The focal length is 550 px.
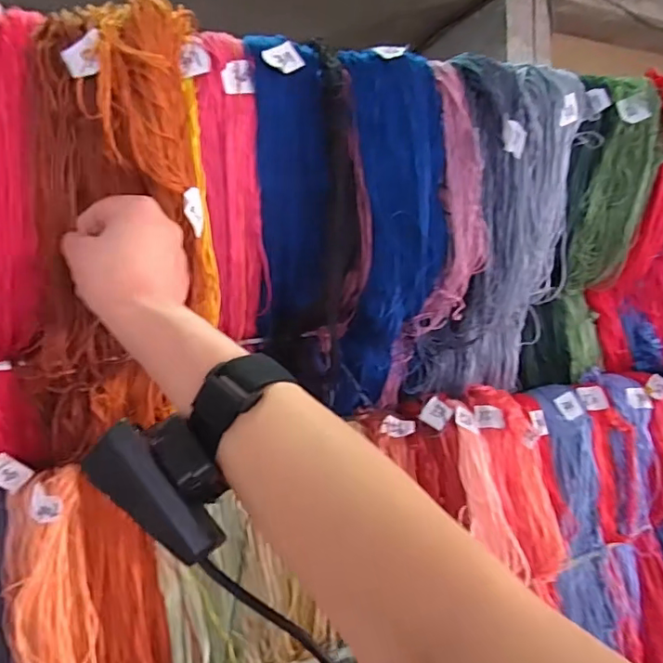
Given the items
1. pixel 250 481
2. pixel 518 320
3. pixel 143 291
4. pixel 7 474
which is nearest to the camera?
pixel 250 481

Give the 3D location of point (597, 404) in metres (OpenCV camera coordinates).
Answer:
(0.255, 0.070, 0.526)

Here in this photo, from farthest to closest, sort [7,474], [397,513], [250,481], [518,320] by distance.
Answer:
[518,320] → [7,474] → [250,481] → [397,513]

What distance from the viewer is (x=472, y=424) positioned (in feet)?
1.573

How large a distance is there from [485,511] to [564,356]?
19.2 cm

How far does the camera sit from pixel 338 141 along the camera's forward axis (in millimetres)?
408

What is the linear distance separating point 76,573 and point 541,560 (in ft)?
1.234

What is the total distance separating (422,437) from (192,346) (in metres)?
0.254

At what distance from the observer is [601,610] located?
0.518 metres

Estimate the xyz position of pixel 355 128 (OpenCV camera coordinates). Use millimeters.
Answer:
(18, -155, 422)

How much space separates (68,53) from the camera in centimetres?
34.2

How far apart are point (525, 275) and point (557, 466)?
18.0 centimetres

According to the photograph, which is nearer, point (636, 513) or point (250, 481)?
point (250, 481)

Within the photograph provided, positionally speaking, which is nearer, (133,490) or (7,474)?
(133,490)

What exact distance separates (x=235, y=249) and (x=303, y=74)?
0.135m

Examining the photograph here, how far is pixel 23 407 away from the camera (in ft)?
1.258

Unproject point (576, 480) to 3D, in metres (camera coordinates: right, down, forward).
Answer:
(0.226, 0.138, 0.508)

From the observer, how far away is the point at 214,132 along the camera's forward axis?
38.2cm

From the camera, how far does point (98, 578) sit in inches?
14.89

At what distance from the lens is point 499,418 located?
1.585 ft

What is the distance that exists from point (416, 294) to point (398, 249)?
4.0 centimetres

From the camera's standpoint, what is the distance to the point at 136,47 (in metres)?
0.345

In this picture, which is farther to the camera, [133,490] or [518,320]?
[518,320]
